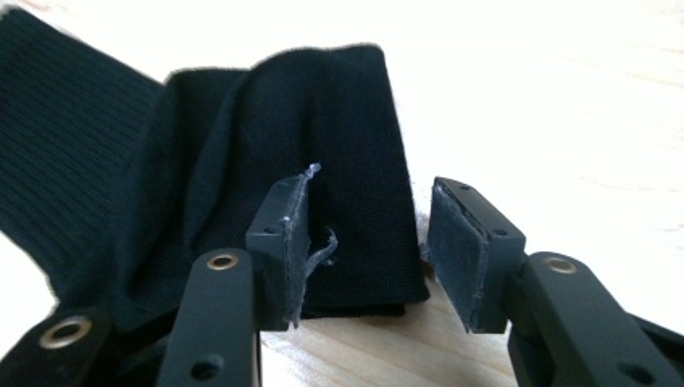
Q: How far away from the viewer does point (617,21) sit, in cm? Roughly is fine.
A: Maybe 14 cm.
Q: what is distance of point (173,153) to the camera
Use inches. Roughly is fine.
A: I'd estimate 5 in.
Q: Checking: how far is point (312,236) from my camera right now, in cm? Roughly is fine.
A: I'd estimate 10 cm.
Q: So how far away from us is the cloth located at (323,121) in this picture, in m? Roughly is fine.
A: Maybe 0.12 m.
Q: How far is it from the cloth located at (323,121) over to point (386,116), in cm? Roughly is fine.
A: 2 cm or so.
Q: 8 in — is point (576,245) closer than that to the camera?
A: yes
